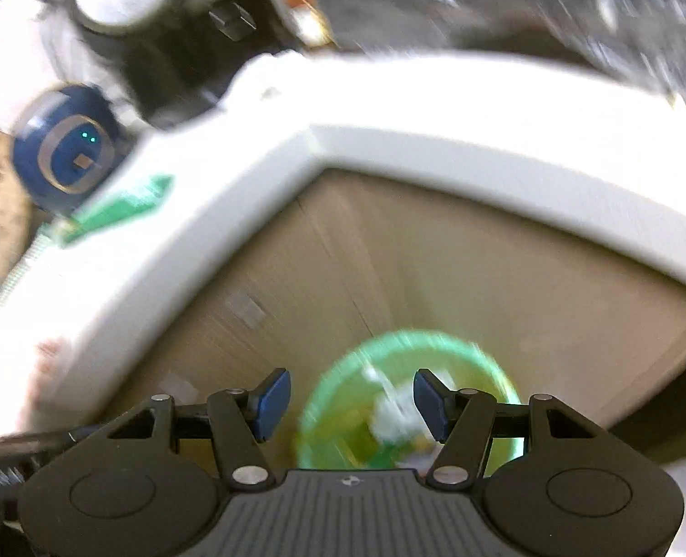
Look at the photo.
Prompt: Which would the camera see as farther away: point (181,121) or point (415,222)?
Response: point (181,121)

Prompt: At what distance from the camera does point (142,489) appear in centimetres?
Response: 4.4

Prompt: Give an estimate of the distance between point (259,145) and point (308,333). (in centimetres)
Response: 24.3

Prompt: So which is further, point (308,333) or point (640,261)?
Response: point (308,333)

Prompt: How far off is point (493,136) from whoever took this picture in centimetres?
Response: 20.5

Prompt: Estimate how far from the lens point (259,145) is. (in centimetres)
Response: 30.6

